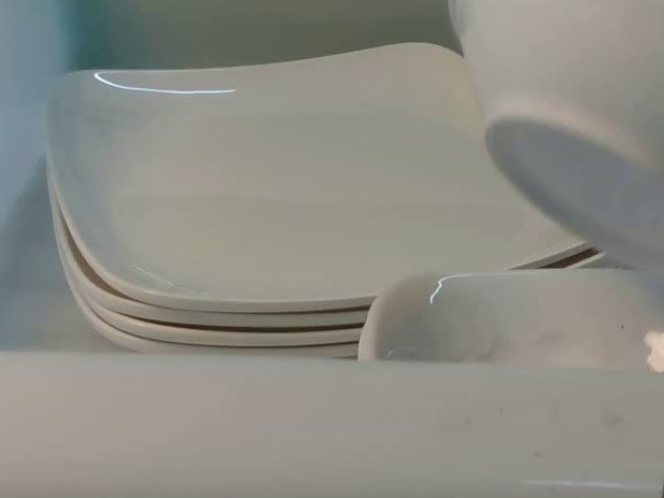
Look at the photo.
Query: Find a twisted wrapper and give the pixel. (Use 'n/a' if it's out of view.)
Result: n/a
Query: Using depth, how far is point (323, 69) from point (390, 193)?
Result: 13.3 cm
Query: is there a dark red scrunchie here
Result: no
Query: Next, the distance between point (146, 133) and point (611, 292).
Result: 26.2 cm
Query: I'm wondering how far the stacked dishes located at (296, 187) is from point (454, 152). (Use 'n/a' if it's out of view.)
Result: 8.7 cm
